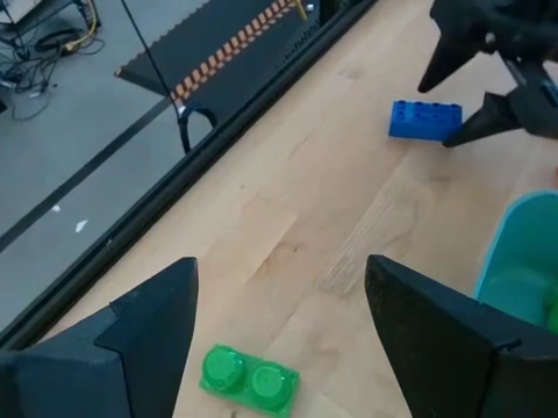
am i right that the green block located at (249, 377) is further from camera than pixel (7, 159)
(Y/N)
N
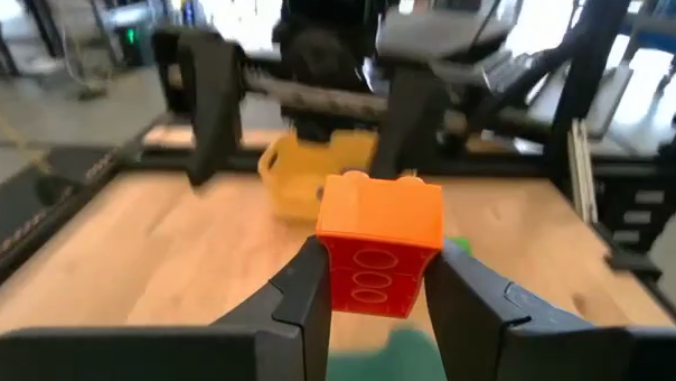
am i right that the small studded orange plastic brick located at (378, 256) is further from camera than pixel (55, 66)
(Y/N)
N
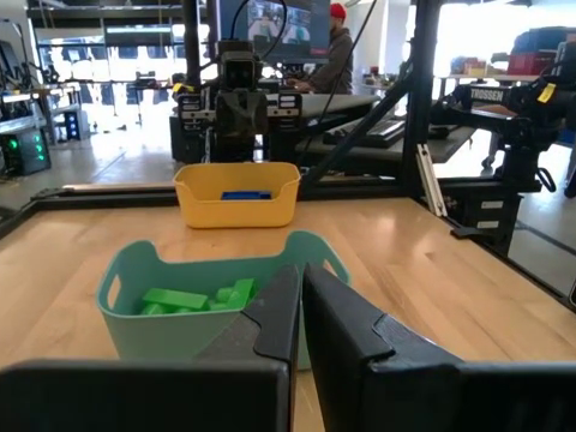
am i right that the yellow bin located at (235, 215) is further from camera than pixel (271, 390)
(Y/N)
Y
